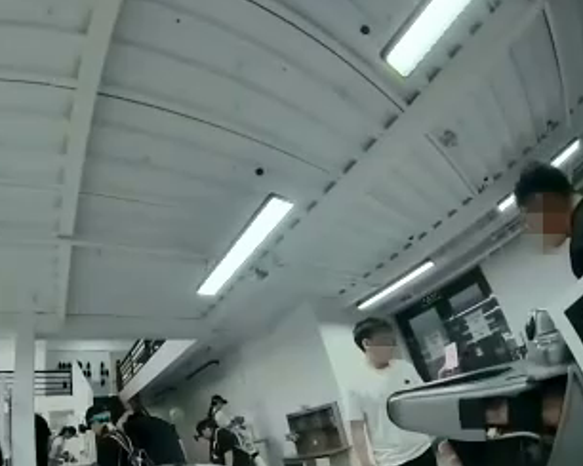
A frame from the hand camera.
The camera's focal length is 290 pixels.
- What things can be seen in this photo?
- There are several people, a pale ceiling with bright lights, railings, a dark-framed board or window, and a counter-like surface.
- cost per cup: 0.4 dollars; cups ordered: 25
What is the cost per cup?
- The cost per cup is 0.4 dollars.
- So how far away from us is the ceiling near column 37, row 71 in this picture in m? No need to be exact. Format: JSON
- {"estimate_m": 1.1}
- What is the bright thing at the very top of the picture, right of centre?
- A ceiling light
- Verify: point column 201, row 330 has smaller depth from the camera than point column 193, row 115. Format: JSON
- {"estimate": false}
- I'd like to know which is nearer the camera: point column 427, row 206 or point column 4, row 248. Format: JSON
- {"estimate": "point column 4, row 248"}
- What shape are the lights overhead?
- Long, thin rectangles
